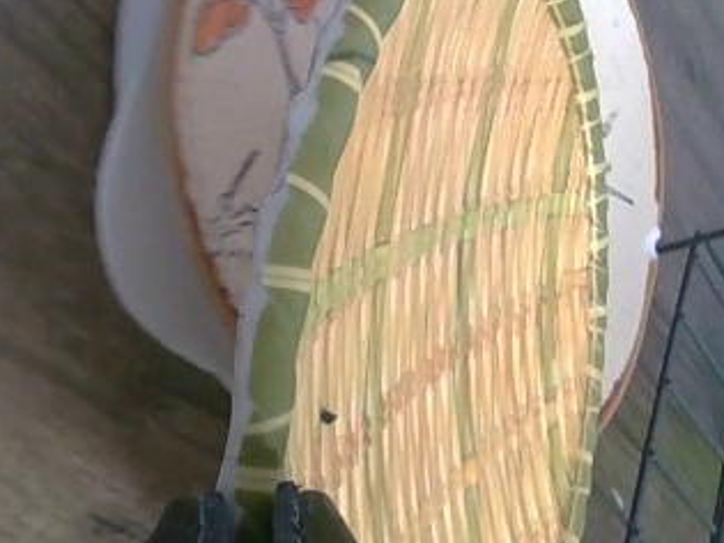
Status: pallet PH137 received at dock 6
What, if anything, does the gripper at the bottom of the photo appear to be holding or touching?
It appears to be gripping the green-rimmed plate with the woven-look pattern.
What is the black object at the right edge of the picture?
It is part of a black wire rack or grid.
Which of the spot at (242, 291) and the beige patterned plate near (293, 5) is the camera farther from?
The beige patterned plate near (293, 5).
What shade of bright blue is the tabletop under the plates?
It isn't blue; it's a brownish-grey wood look.
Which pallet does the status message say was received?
PH137
